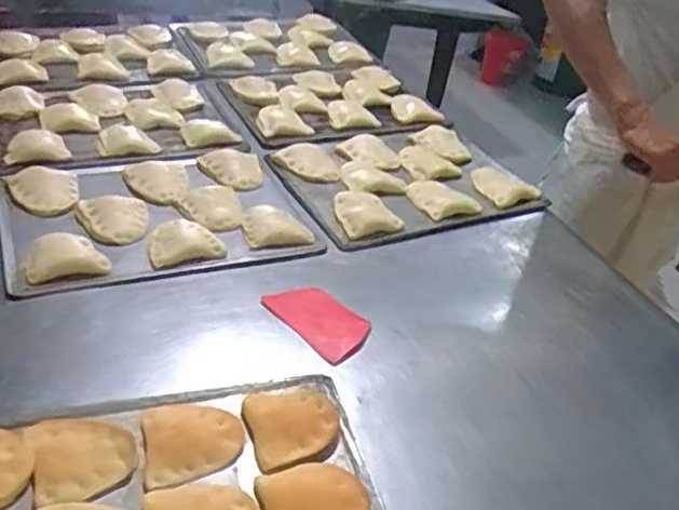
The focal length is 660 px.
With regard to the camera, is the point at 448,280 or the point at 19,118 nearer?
the point at 448,280

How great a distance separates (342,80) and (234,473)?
1142 millimetres

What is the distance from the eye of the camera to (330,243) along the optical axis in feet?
3.444

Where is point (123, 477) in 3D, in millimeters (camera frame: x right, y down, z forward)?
(-214, 220, 657)

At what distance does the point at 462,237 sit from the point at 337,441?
510 millimetres

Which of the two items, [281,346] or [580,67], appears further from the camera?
[580,67]

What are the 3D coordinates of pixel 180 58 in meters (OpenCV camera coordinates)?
(-0.377, -0.466, 1.572)

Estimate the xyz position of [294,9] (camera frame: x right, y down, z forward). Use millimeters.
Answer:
(-181, -982, 2643)

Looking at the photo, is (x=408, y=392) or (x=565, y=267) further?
(x=565, y=267)

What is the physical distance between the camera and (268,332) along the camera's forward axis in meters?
0.857

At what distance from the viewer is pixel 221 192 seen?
111.6 centimetres

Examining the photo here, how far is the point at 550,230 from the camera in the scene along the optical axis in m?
1.155

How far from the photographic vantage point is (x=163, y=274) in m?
0.920

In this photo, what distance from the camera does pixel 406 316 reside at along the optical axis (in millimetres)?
933

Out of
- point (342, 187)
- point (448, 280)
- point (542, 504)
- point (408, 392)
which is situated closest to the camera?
point (542, 504)

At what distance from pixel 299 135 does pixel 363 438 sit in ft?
2.427

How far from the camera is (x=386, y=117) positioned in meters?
1.479

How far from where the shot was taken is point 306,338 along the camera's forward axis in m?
0.869

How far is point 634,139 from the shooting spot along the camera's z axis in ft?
3.316

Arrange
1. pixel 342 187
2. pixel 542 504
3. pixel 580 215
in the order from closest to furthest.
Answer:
pixel 542 504 < pixel 342 187 < pixel 580 215

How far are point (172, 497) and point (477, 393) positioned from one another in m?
0.386

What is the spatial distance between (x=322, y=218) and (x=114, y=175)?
36.5 cm

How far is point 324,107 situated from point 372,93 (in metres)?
0.153
